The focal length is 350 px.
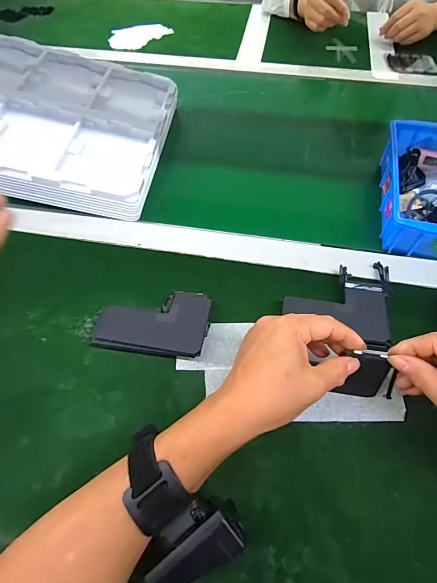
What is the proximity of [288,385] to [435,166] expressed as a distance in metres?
0.43

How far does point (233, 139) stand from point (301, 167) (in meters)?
0.12

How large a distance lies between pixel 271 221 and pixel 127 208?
0.845ft

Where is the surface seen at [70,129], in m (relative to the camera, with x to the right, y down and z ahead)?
(-0.203, -0.226, 0.466)

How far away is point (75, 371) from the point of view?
1.194ft

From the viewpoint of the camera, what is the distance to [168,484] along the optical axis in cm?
24.7

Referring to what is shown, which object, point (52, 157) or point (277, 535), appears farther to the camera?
point (52, 157)

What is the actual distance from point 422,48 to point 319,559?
3.172 ft

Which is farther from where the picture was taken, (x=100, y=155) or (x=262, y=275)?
(x=100, y=155)

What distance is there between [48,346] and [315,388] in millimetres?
273

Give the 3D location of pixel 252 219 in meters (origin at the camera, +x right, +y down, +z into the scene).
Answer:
(0.061, -0.130, 0.591)

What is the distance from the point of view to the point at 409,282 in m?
0.39

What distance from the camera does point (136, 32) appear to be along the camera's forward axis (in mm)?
740

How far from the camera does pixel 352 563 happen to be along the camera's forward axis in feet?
0.93

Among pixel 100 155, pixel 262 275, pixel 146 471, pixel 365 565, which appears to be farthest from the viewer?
pixel 100 155

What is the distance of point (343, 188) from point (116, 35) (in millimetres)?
630

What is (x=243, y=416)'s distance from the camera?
25.5 cm

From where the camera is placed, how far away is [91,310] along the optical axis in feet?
1.31

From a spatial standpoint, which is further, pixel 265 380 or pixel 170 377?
pixel 170 377

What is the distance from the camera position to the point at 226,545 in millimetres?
253

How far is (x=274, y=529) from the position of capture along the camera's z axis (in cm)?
29.6

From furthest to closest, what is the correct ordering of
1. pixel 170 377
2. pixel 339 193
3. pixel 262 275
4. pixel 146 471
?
pixel 339 193, pixel 262 275, pixel 170 377, pixel 146 471

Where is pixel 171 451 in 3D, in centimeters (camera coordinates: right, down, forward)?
(-3.2, 10.8, 25.4)
